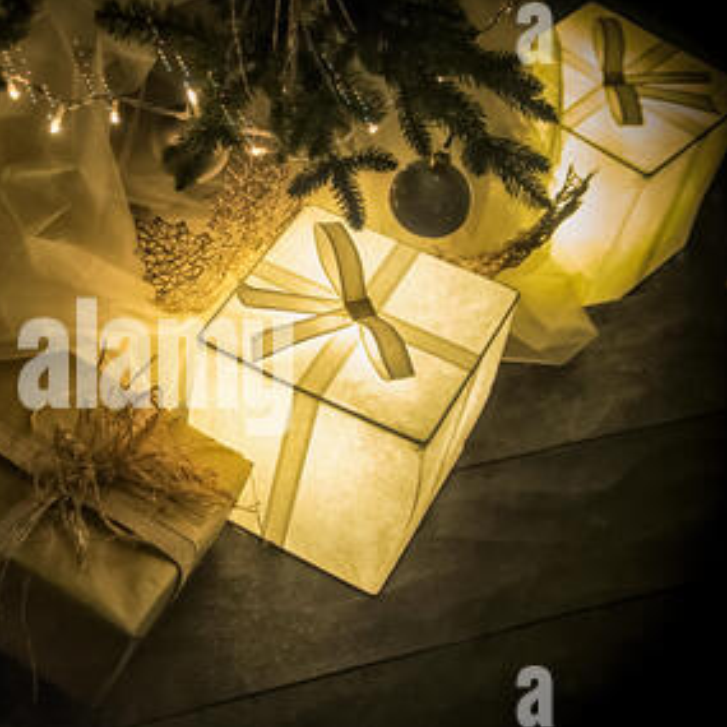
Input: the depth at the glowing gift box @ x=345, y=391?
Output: Looks like 127 centimetres.
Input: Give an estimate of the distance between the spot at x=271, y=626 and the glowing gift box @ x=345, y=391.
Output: Just about 33 centimetres.
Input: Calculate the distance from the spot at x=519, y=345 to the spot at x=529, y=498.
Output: My estimate is 17 centimetres.
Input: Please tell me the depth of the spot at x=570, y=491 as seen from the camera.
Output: Depth: 156 centimetres.
